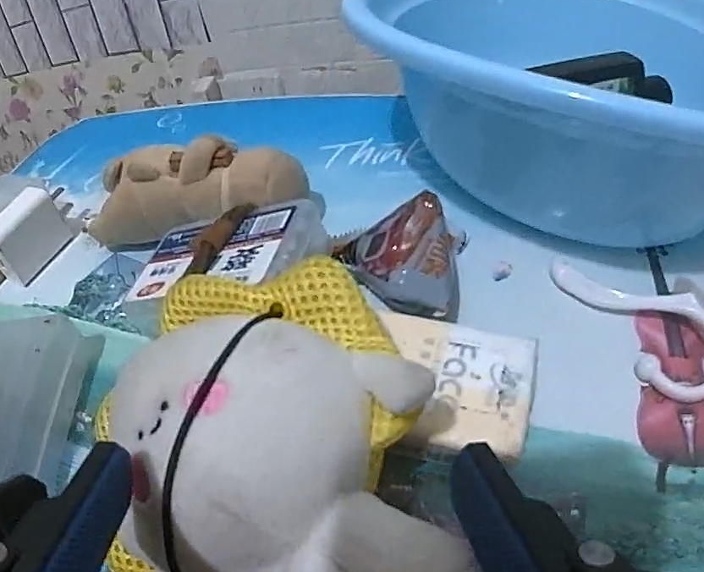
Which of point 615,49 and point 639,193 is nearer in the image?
point 639,193

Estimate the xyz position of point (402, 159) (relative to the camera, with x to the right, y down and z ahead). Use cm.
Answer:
(2.9, -7.1, 28.8)

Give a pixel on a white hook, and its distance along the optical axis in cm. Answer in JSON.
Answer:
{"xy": [686, 304], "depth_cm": 18.1}

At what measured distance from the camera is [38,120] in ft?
3.129

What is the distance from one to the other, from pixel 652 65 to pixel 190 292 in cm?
31.6

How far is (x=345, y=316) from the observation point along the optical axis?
0.141 metres

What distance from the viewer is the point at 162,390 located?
119mm

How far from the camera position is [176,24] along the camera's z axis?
2.488 feet

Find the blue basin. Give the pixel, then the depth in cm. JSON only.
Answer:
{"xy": [578, 162], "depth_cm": 17.6}

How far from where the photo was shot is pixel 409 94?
23.4cm

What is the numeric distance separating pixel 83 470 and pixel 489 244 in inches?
7.63

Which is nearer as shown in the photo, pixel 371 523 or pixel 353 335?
pixel 371 523

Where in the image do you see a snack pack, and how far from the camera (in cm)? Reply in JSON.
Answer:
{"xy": [409, 255], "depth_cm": 19.7}

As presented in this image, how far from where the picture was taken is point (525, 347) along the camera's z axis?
16.7 cm

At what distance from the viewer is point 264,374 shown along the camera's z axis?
0.117 m

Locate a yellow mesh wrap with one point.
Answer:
[290, 297]

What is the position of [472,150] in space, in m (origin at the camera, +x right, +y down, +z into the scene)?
(0.052, -0.057, 0.212)

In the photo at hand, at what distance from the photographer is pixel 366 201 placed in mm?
263

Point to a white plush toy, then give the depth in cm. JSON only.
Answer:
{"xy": [265, 458], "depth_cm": 10.6}

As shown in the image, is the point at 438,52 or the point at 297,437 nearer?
the point at 297,437

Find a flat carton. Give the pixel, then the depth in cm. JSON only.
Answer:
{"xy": [485, 390], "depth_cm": 15.7}

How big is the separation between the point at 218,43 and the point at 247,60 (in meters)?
0.057

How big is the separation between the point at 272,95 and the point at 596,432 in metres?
0.808
